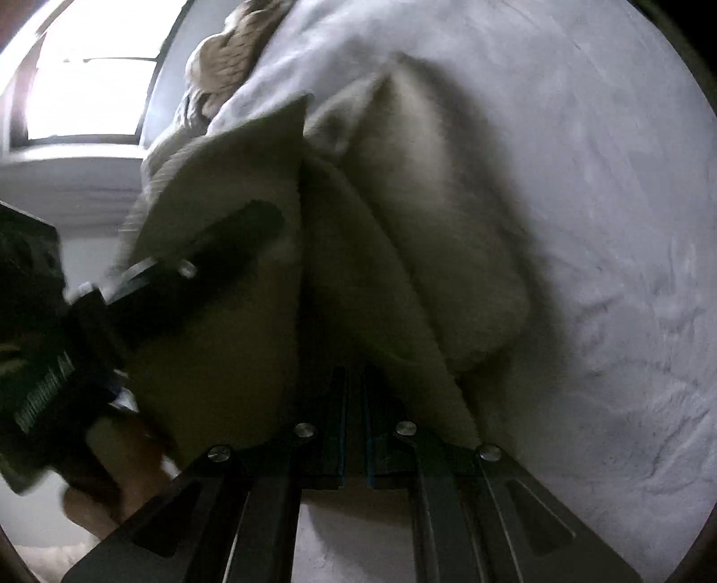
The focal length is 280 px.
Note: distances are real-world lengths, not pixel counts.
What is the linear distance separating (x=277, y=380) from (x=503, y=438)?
0.312ft

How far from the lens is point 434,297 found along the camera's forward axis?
112mm

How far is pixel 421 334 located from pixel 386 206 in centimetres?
6.9

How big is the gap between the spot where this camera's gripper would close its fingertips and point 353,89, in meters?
0.186

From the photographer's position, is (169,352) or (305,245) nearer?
(169,352)

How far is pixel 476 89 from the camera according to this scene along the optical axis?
9.0 centimetres

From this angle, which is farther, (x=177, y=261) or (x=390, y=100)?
(x=390, y=100)

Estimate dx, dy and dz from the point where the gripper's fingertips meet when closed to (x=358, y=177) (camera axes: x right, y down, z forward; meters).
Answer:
(0.002, -0.111, 0.019)

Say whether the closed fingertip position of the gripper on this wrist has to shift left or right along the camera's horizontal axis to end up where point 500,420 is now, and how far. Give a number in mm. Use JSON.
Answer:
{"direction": "right", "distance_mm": 58}

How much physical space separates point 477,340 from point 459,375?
1.9 cm

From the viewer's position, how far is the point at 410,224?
121 millimetres

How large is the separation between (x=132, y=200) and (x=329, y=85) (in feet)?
6.718

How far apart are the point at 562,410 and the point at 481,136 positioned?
114mm

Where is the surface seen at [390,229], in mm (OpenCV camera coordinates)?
(18, -37, 130)

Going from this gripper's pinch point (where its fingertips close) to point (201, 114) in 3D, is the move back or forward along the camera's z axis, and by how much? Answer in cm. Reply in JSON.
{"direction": "forward", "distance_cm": 28.6}

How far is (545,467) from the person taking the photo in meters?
0.073

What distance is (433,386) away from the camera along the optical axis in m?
0.093

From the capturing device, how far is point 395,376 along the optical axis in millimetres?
101

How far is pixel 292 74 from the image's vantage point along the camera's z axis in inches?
7.59

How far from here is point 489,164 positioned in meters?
0.093

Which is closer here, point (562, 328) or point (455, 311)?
point (562, 328)

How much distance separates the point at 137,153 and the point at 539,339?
6.720ft

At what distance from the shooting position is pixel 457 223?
0.105m

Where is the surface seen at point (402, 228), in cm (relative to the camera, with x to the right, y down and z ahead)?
(2.3, -3.6, 12.4)

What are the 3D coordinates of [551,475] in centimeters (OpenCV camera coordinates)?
(7.5, 6.4, 7.0)
